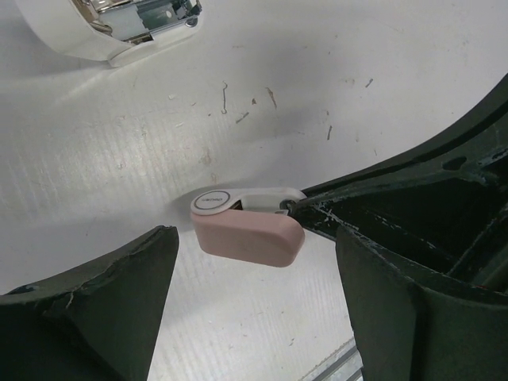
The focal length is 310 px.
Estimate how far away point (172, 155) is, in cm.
18.7
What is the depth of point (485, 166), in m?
0.120
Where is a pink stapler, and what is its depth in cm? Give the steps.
Position in the image: (240, 224)
Endpoints: (194, 227), (302, 227)
Size in pixels = 302 - 194 = 108 px
Real size ≈ 5.6 cm
Depth = focal length * real size / size in pixels = 310 * 5.6 / 108 = 16.1 cm
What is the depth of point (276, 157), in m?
0.230
